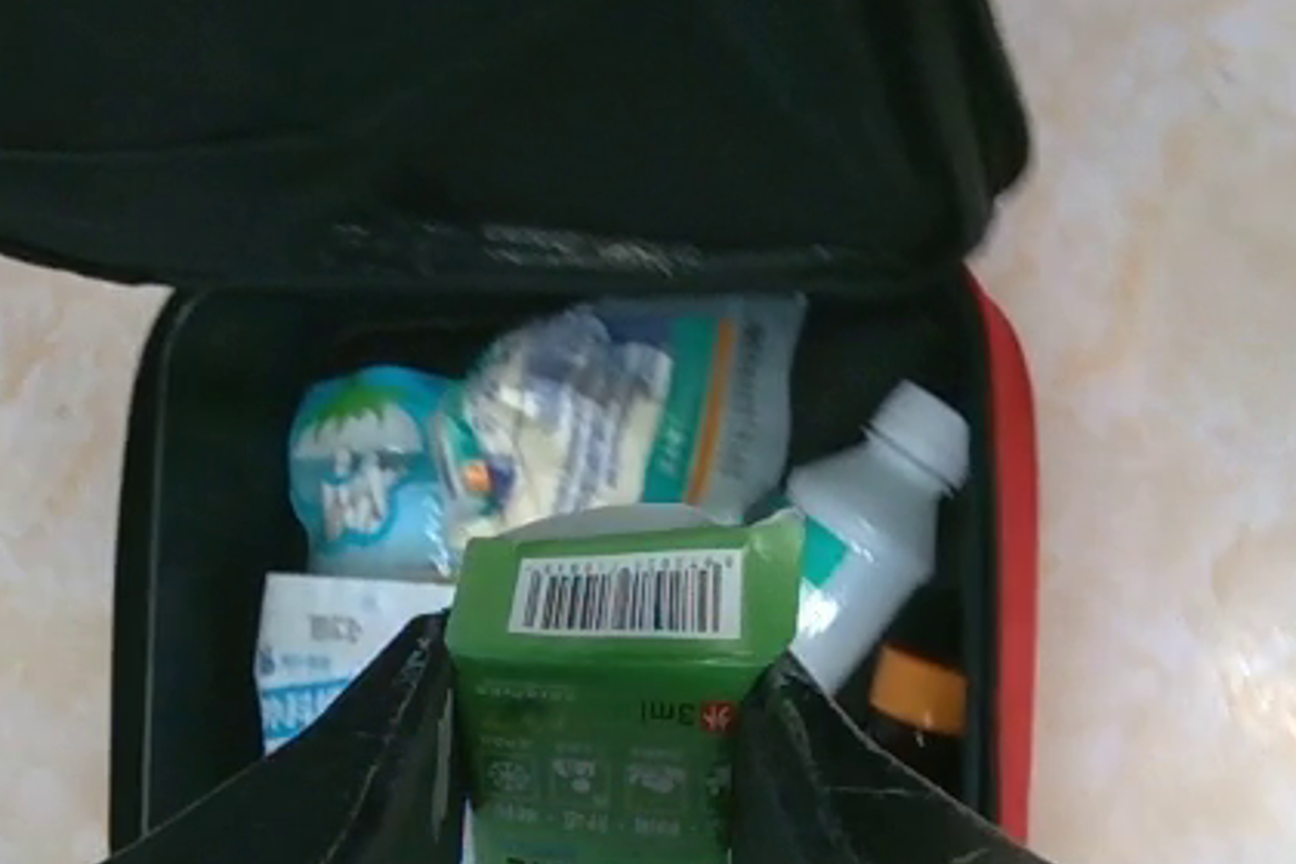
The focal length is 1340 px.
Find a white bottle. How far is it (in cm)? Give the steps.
Location: (871, 526)
Edge pixels: (795, 476), (926, 579)
Size in pixels = √((926 - 795)² + (579 - 476)²) = 167 px
True size ≈ 4.4 cm
Depth = focal length × true size / size in pixels = 1340 × 4.4 / 167 = 35.3 cm
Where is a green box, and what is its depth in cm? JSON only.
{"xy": [624, 739], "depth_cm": 12.9}
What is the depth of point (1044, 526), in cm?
38.0
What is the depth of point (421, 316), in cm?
43.1
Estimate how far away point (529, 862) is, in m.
0.143
